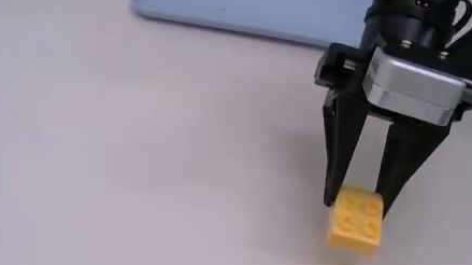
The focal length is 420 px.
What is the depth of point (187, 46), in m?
0.481
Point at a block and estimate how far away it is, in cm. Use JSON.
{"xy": [354, 231], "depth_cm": 27.0}
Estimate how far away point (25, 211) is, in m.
0.319
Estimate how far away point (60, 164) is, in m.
0.353
